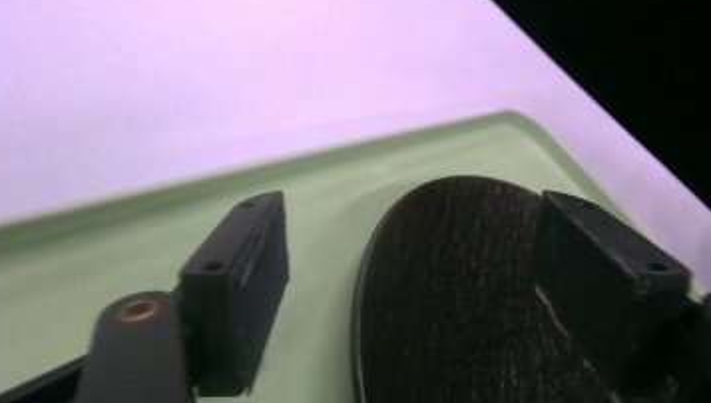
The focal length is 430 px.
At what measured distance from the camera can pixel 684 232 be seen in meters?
0.394

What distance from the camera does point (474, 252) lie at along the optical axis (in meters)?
0.190

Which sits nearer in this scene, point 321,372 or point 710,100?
point 321,372

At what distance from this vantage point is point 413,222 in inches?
7.04

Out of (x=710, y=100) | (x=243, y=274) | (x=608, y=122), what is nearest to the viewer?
(x=243, y=274)

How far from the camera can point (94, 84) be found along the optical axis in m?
0.175

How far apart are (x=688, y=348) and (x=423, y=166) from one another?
0.183m

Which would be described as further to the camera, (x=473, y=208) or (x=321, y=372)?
(x=473, y=208)

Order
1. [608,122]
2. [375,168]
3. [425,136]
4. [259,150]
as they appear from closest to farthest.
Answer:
[259,150] < [375,168] < [425,136] < [608,122]

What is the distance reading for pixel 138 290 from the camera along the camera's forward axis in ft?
0.434

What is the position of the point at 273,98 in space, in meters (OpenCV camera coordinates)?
(-0.042, -0.053, 0.224)

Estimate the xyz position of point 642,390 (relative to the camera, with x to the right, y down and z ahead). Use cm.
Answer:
(5.0, 3.3, 7.4)

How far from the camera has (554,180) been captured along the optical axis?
1.037ft

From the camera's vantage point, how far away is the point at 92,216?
132 millimetres

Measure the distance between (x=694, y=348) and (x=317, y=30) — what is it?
0.272 m

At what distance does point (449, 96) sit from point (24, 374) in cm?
28.9

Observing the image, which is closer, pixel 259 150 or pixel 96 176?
pixel 96 176

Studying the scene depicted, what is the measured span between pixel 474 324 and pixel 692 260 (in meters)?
0.317

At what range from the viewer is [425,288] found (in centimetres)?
16.4

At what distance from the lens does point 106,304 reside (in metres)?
0.126

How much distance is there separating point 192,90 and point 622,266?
0.186 meters

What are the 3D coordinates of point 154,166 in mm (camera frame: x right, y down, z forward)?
(-76, -13, 166)

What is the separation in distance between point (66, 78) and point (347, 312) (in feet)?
0.465
